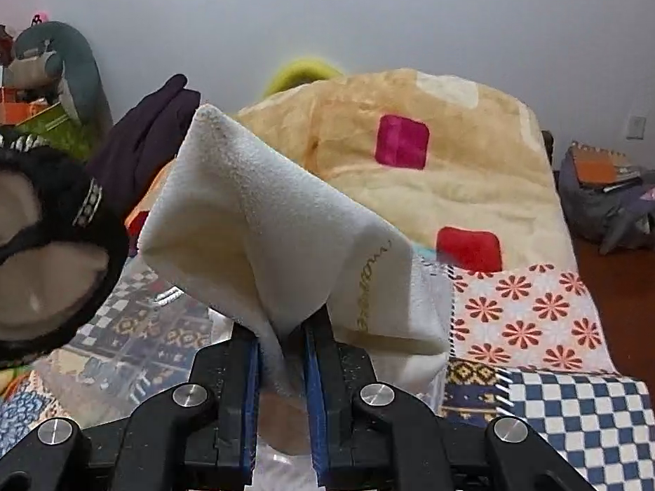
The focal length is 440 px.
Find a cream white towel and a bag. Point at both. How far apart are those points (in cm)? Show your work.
Cream white towel: at (288, 234), depth ≈ 10.7 cm
Bag: at (625, 199), depth ≈ 97.7 cm
Offset across the image ≈ 103.6 cm
Depth offset = 97.7 - 10.7 = 87.0 cm
Distance = √(offset across the image² + depth offset²) = √(103.6² + 87.0²) = 135.3 cm
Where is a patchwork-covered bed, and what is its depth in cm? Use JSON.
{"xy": [569, 395], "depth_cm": 24.7}
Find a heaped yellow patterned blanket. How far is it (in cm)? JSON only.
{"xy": [428, 136], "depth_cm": 67.4}
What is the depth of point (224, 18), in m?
1.497
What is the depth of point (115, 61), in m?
1.715
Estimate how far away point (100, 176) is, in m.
0.901
